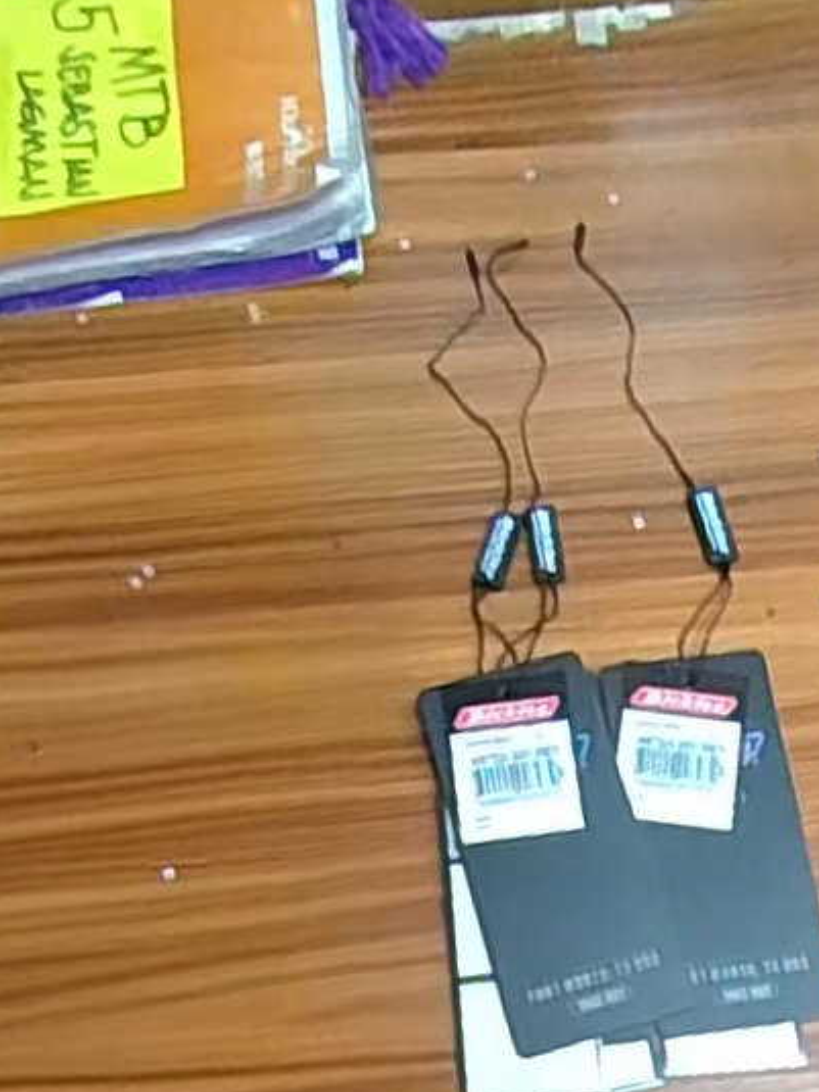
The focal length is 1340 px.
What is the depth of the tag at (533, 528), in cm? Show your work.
Endpoints: (579, 226), (564, 1042)
Physical size ≈ 24.9 cm
Apparent size = √((579 - 564)² + (1042 - 226)²) = 816 px
Distance from the camera = focal length × physical size / apparent size = 1340 × 24.9 / 816 = 40.9 cm
